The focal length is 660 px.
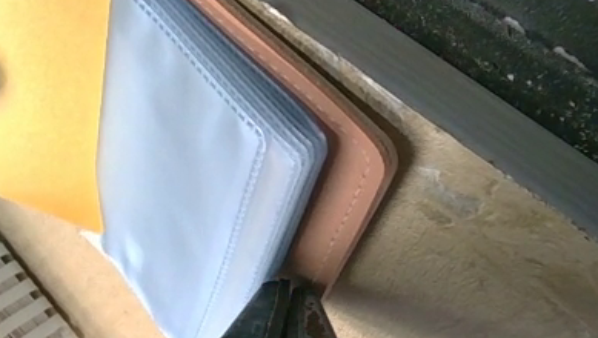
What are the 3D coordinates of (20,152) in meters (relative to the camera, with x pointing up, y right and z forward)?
(0.004, -0.074, 0.178)

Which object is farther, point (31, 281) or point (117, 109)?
point (31, 281)

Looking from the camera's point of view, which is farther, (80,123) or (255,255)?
(80,123)

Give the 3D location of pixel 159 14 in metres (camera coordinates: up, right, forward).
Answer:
(0.030, -0.027, 0.129)

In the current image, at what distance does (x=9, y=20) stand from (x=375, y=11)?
85 millimetres

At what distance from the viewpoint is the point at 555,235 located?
10.3 cm

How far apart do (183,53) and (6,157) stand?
0.080 metres

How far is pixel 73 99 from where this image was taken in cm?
16.0

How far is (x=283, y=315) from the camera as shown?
12.0 cm

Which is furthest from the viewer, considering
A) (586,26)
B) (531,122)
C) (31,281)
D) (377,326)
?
(31,281)

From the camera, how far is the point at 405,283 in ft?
0.431

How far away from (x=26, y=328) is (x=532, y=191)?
0.751 ft

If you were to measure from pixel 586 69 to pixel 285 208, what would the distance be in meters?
0.058

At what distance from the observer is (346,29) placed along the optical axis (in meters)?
0.121

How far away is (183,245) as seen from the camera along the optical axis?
0.155 m

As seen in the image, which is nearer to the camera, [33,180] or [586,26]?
[586,26]

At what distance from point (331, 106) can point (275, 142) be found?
0.011 meters

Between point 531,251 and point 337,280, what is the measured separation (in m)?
0.050

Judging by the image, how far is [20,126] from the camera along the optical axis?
17.2cm

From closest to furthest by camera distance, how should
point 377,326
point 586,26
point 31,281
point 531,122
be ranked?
point 586,26 → point 531,122 → point 377,326 → point 31,281

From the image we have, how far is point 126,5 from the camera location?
0.135 meters

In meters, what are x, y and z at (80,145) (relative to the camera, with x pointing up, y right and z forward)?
(0.006, -0.055, 0.169)

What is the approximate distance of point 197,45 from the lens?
12.5 cm
